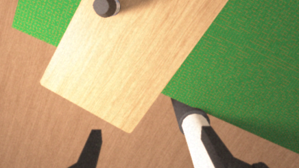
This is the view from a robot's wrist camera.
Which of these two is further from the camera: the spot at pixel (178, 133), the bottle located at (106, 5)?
the spot at pixel (178, 133)
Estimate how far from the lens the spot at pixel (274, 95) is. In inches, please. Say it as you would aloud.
twenty-three inches
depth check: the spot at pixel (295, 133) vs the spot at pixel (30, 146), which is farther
the spot at pixel (30, 146)
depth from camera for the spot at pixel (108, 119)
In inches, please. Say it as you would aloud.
twenty-four inches
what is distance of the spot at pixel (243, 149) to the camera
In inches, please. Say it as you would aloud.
fifty-five inches
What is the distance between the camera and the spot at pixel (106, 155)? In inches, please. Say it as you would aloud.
fifty-five inches
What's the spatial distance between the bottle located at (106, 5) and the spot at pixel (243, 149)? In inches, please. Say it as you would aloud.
fifty-four inches
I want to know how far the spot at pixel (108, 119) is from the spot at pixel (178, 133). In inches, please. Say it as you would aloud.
thirty-three inches
